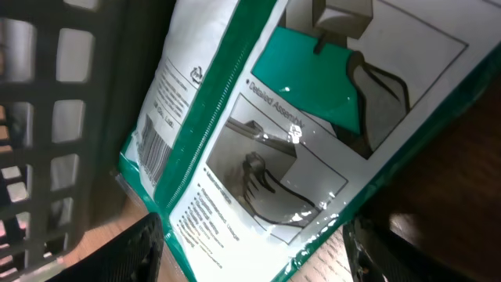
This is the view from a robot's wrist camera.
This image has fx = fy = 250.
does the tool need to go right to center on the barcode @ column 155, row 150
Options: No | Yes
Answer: No
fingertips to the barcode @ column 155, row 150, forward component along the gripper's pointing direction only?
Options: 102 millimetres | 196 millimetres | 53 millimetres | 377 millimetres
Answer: 53 millimetres
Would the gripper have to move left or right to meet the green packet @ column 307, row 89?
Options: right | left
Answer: right
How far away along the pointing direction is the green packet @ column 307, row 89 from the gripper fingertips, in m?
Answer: 0.016 metres
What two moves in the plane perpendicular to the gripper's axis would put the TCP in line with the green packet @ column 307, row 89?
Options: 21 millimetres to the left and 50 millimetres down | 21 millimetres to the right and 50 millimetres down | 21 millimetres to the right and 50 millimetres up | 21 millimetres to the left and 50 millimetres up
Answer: 21 millimetres to the right and 50 millimetres up
